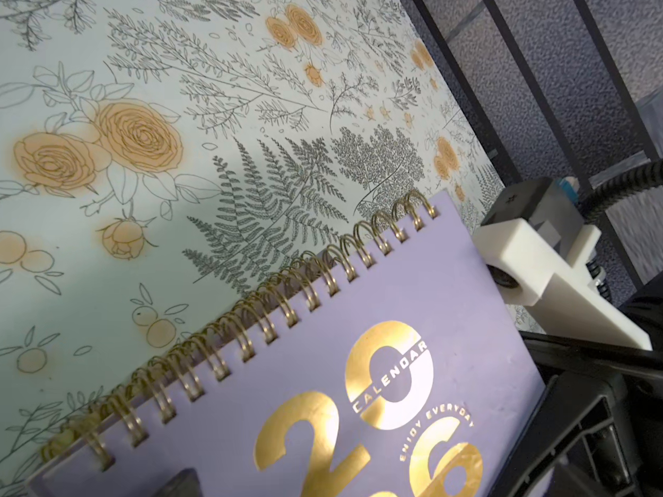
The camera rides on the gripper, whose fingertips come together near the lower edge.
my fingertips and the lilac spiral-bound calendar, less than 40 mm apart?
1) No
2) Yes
2
